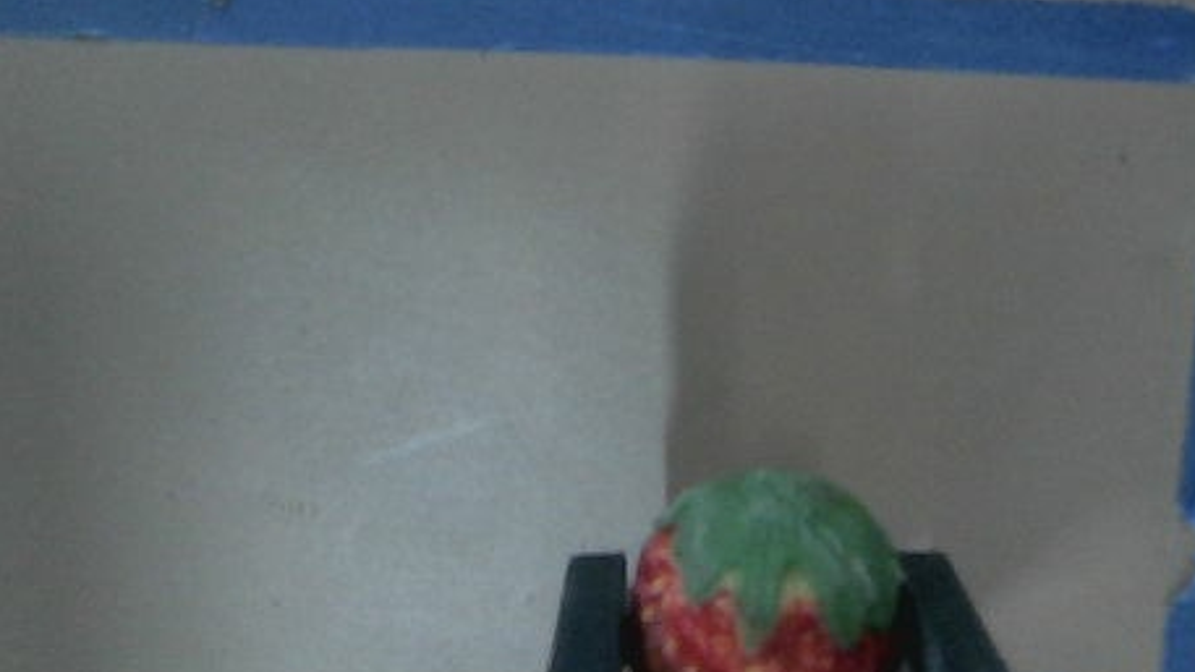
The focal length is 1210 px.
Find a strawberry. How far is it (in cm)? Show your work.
Pixel: (770, 579)
Opposite edges: (635, 614), (890, 628)
Apparent size = √((890 - 635)² + (628 - 614)²) = 255 px
Real size ≈ 2.9 cm
Distance from the camera = focal length · real size / apparent size = 1210 · 2.9 / 255 = 13.8 cm
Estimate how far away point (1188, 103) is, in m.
0.152
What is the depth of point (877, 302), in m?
0.160
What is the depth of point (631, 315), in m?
0.166
